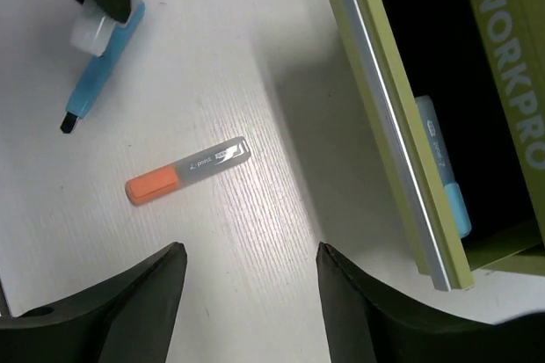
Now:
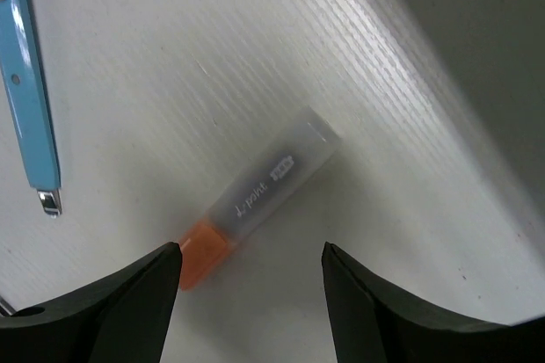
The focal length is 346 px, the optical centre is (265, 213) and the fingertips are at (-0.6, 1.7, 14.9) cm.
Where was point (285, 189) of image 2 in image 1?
[219, 166]
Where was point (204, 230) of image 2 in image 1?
[168, 169]
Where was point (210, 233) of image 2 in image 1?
[171, 171]
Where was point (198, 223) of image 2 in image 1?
[164, 166]
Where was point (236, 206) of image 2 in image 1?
[191, 164]
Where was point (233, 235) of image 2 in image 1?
[182, 179]
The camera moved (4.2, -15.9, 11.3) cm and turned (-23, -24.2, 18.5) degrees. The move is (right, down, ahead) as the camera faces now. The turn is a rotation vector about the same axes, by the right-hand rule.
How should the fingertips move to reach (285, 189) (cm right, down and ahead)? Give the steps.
In image 1: (219, 166)
Lens distortion: small
Corrected for the turn = (219, 166) rotated by (23, 24.2, -18.5) degrees = (331, 0)
Shift in y = 0 - 189 = -189 px
Pixels from centre = 0 - 213 = -213 px
Depth = (focal length · move down - pixels from centre · move ahead) / shift = (346 · (-15.9) - (-213) · 11.3) / (-189) = (-5501.4 - (-2406.9)) / (-189) = -3094.5 / (-189) = 16.4 cm
Right of the camera = (x - centre x) · depth / focal length = (285 - 265) · 16.4 / 346 = 0.9 cm
Down from the camera = (y - centre y) · depth / focal length = (189 - 213) · 16.4 / 346 = -1.1 cm
Offset = (right, down, depth) - fingertips = (0.9, -1.1, 16.4) - (-0.6, 1.7, 14.9) = (1.5, -2.8, 1.5) cm
Would the fingertips close on that exact spot? no
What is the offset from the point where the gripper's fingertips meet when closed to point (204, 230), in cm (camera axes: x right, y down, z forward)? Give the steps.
In image 1: (168, 169)
Lens distortion: small
Corrected for the turn = (168, 169) rotated by (23, 24.2, -18.5) degrees = (279, 30)
Shift in y = 30 - 230 = -200 px
Pixels from centre = 30 - 213 = -183 px
Depth = (focal length · move down - pixels from centre · move ahead) / shift = (346 · (-15.9) - (-183) · 11.3) / (-200) = (-5501.4 - (-2067.9)) / (-200) = -3433.5 / (-200) = 17.2 cm
Right of the camera = (x - centre x) · depth / focal length = (204 - 265) · 17.2 / 346 = -3.0 cm
Down from the camera = (y - centre y) · depth / focal length = (230 - 213) · 17.2 / 346 = 0.8 cm
Offset = (right, down, depth) - fingertips = (-3.0, 0.8, 17.2) - (-0.6, 1.7, 14.9) = (-2.4, -0.9, 2.3) cm
Would the fingertips close on that exact spot? no
